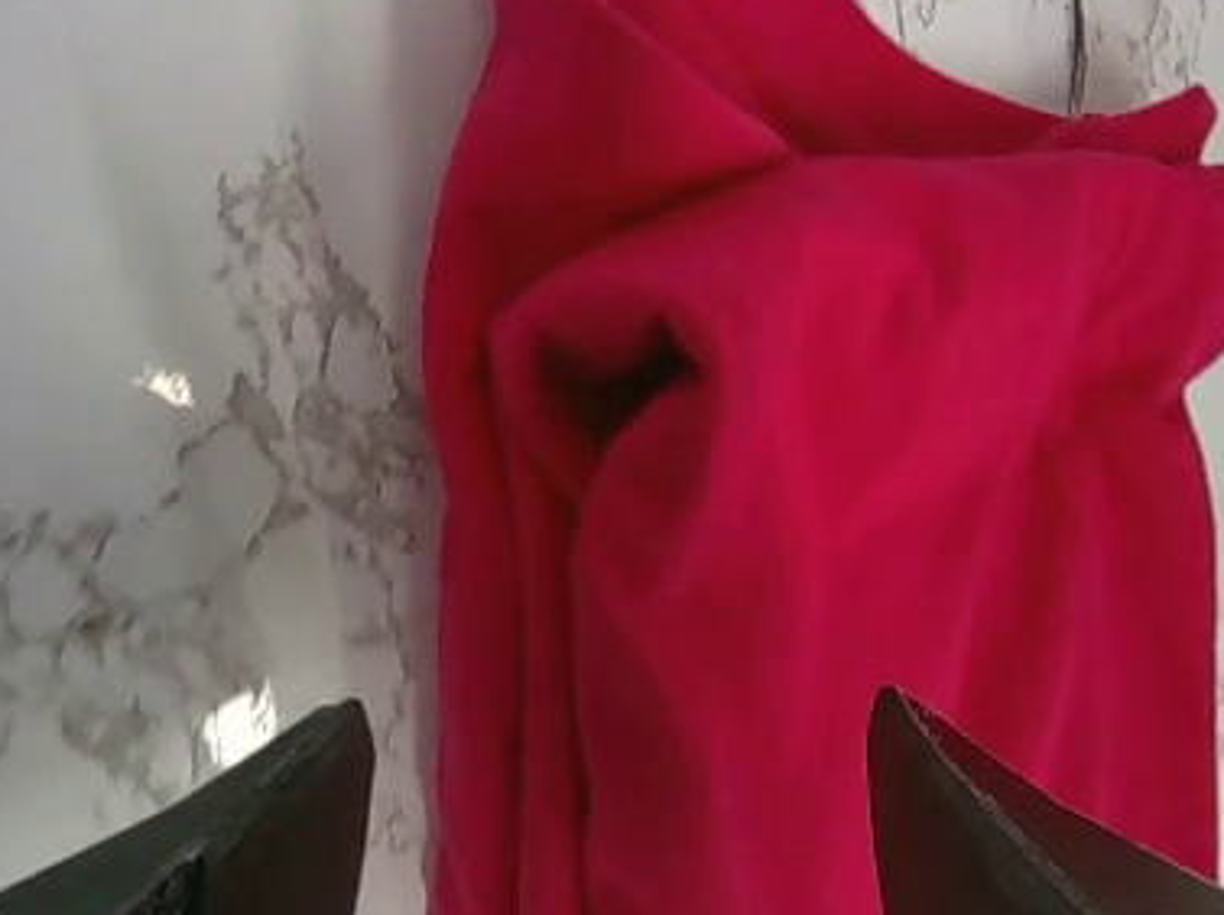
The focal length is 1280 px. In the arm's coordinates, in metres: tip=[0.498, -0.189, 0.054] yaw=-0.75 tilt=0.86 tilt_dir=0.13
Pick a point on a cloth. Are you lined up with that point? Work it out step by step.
Cloth: at (819, 335)
Where the gripper would land if lowered straight down: (601, 714)
Offset right in the picture ≈ 0.029 m
Offset up in the picture ≈ 0.044 m
Picture right, in the arm's axes = (cos(yaw), sin(yaw)) = (cos(-0.75), sin(-0.75)) = (0.732, -0.682)
Picture up, in the arm's axes = (-sin(yaw), cos(yaw)) = (0.682, 0.732)
Move = offset right × picture right + offset up × picture up = 0.029 × (0.732, -0.682) + 0.044 × (0.682, 0.732) = (0.051, 0.012) m
Target = tip + move = (0.498, -0.189) + (0.051, 0.012) = (0.549, -0.177) m
Distance to move = √(0.051² + 0.012²) = 0.052 m
Lined up (within 0.02 m)? 0.052 ≥ 0.02, so no
